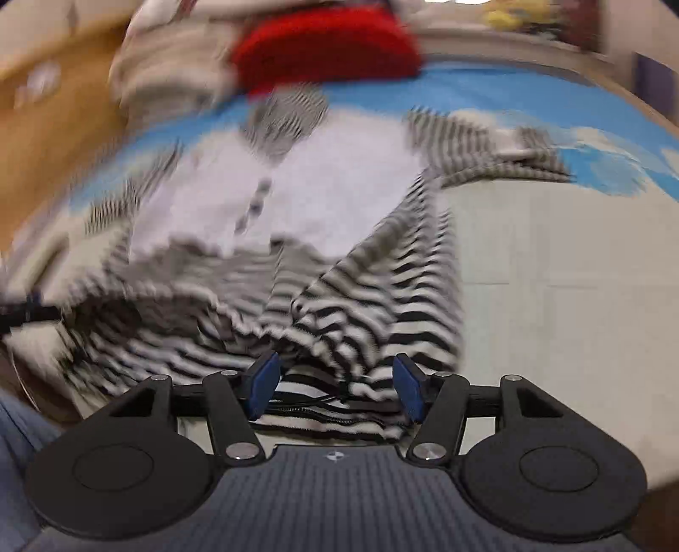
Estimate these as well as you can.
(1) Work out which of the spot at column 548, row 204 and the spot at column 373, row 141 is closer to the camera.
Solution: Looks like the spot at column 548, row 204.
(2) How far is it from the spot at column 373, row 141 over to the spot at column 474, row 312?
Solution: Approximately 35.3 cm.
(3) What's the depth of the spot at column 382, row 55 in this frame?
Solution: Looks like 75.1 cm.
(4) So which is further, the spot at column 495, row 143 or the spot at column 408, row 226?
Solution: The spot at column 495, row 143 is the more distant one.
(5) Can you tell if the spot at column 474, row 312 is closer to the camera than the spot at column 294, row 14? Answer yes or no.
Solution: yes
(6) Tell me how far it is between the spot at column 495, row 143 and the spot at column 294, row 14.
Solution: The distance is about 82.8 cm.
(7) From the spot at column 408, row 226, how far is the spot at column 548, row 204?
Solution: ~22.8 cm
